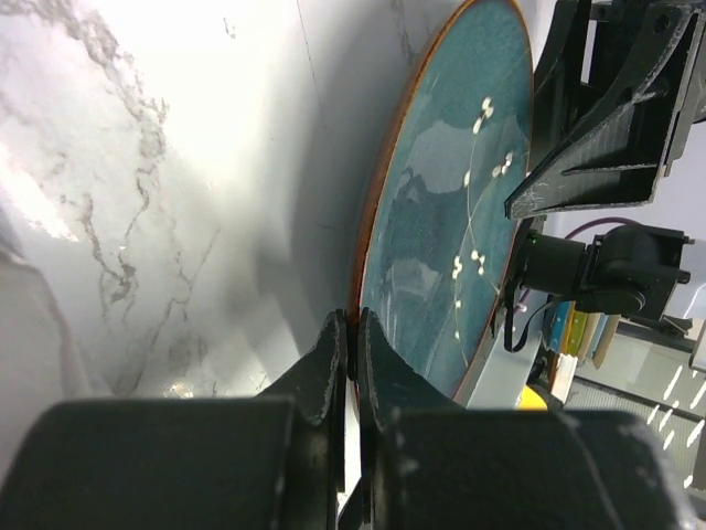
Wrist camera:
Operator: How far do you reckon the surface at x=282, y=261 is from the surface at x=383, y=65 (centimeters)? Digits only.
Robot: 8.7
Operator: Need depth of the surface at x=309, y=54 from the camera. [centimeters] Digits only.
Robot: 13.0
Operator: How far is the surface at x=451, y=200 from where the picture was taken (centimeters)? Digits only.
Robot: 24.2
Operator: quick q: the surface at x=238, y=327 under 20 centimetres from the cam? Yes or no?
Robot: yes
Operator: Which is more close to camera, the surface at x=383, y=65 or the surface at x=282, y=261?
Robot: surface at x=282, y=261
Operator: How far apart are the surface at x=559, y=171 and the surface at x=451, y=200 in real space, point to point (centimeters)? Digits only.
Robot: 6.0
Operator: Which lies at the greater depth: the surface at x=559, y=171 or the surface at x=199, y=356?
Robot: surface at x=559, y=171
